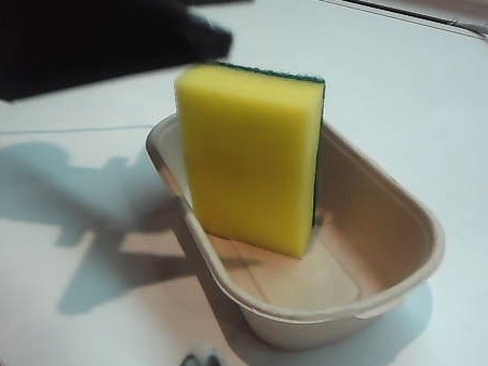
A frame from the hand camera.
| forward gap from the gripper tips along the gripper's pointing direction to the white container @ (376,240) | 6 in |
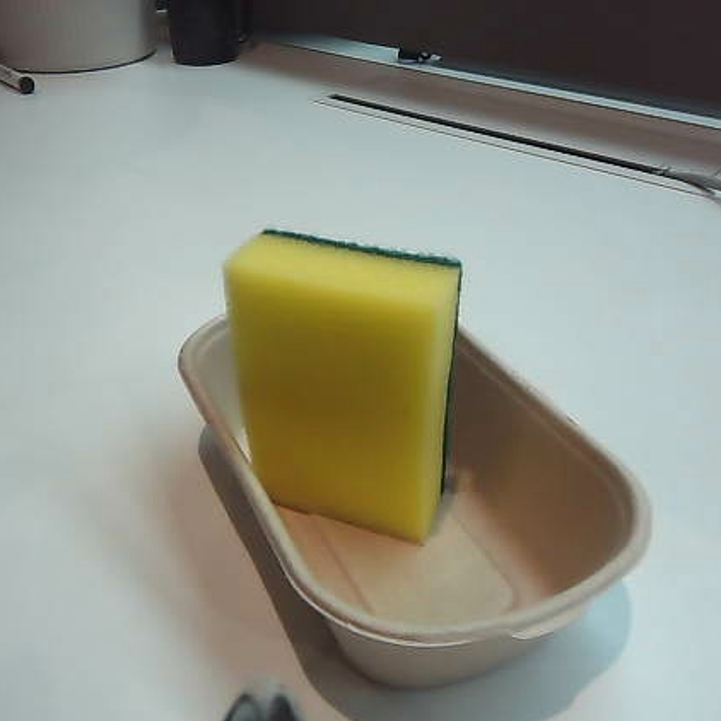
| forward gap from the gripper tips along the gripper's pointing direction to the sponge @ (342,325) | 6 in |
